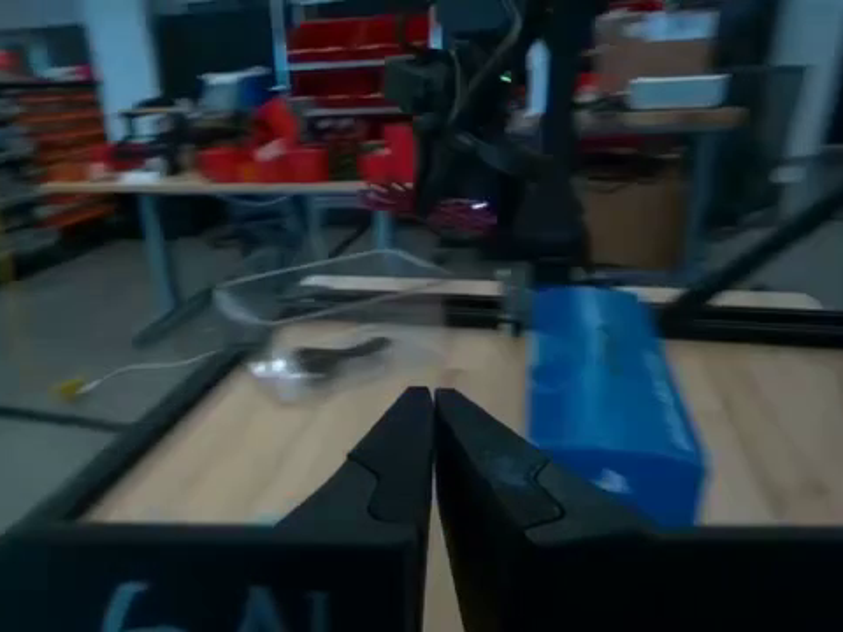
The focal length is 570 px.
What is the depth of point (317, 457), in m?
0.518
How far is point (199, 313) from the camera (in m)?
3.278
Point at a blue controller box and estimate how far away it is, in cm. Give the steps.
Pixel: (608, 418)
Opposite edges: (529, 407), (684, 407)
Span in the image = 684 - 529 = 155 px
True span ≈ 6.3 cm
Depth = focal length × true span / span in the image = 570 × 6.3 / 155 = 23.2 cm
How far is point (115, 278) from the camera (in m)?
3.914
